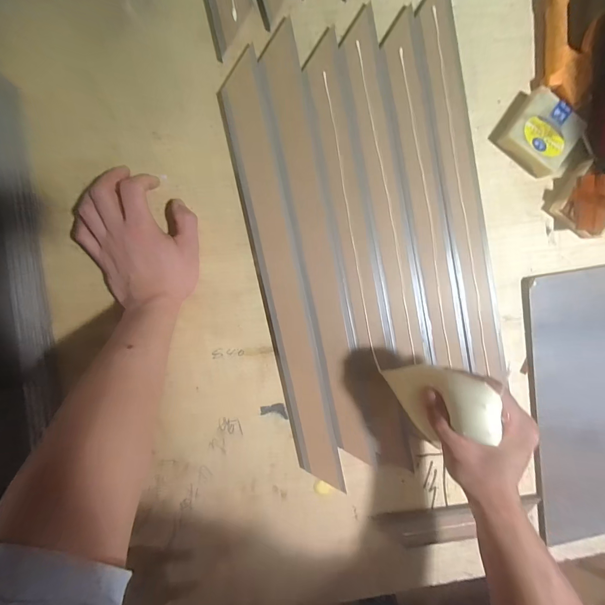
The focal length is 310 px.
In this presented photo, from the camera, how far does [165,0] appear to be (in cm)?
32.2

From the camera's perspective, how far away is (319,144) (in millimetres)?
343

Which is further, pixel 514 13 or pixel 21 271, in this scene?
pixel 514 13

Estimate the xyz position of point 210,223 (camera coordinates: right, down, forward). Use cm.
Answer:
(-10.5, -9.1, 35.1)

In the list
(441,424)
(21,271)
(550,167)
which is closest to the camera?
(441,424)

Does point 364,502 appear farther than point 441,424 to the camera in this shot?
Yes

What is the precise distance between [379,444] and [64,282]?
0.416m

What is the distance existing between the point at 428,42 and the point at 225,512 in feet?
1.993

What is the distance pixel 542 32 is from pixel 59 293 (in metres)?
0.636

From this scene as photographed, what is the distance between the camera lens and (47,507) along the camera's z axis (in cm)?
17.2

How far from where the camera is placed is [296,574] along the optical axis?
1.285 ft

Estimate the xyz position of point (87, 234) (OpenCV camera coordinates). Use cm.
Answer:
(-22.1, -7.0, 31.5)

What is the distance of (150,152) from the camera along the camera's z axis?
34.4 cm

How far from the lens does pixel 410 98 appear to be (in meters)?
0.343

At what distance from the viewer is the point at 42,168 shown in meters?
0.326

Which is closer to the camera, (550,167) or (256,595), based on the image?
(550,167)

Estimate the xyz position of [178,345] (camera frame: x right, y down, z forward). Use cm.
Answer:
(-14.5, 5.1, 35.9)

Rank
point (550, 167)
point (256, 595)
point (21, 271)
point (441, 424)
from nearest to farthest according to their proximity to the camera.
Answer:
point (441, 424) < point (21, 271) < point (550, 167) < point (256, 595)

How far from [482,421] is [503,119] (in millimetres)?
347

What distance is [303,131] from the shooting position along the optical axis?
1.120 ft

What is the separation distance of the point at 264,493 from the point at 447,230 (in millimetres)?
394

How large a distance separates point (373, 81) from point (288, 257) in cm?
21.7

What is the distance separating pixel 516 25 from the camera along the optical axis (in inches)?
14.31
